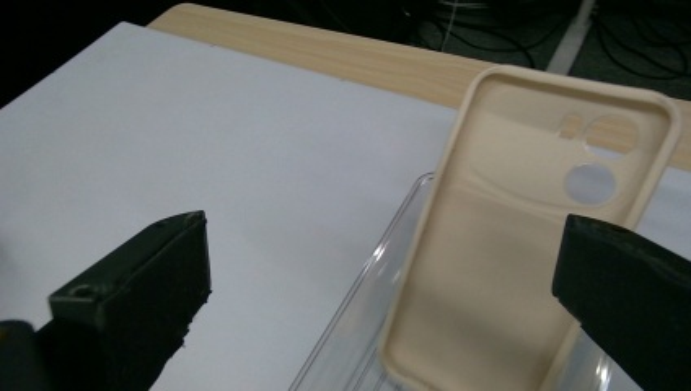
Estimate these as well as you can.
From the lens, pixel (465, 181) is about 0.180 m away.
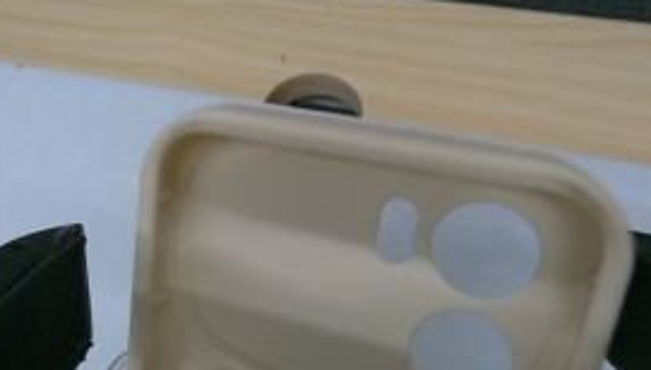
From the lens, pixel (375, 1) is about 0.265 m away.
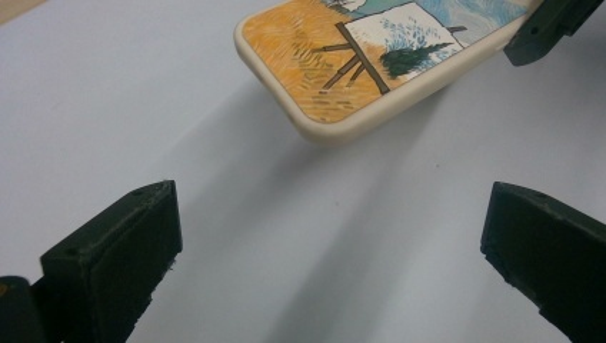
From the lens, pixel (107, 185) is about 0.196 m away.
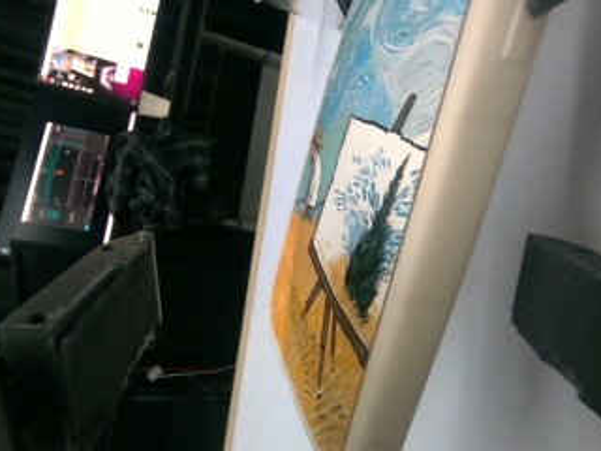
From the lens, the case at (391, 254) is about 0.063 m away.
